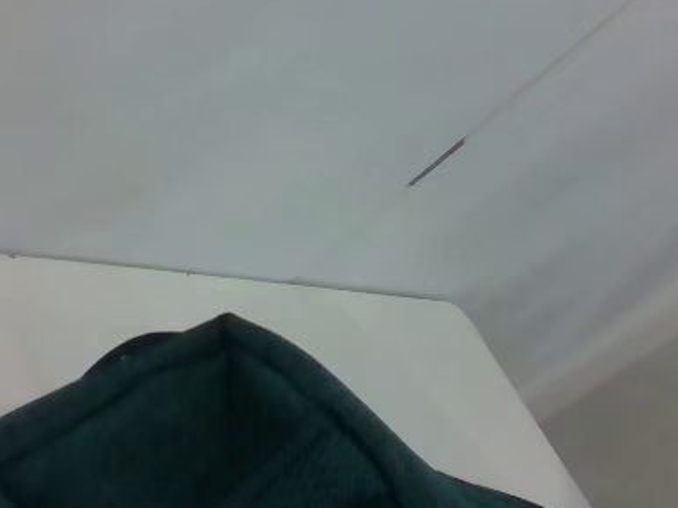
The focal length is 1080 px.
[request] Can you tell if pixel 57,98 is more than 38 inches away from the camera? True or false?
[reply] False
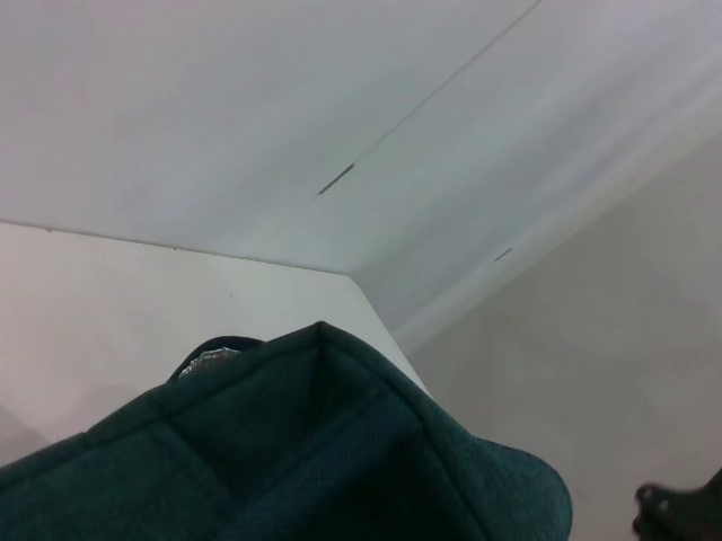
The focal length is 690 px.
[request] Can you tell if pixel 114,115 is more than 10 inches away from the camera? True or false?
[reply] True
